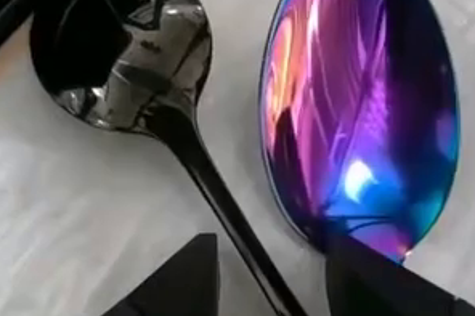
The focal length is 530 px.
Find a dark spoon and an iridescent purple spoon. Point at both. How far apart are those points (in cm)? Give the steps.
Dark spoon: at (122, 39), depth ≈ 10.6 cm
Iridescent purple spoon: at (357, 85), depth ≈ 10.0 cm
Offset across the image ≈ 4.7 cm
Depth offset = 10.6 − 10.0 = 0.6 cm
Straight-line distance = √(offset across the image² + depth offset²) = √(4.7² + 0.6²) = 4.7 cm
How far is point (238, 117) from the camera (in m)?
0.117
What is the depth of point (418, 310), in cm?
7.2
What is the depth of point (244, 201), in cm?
11.3
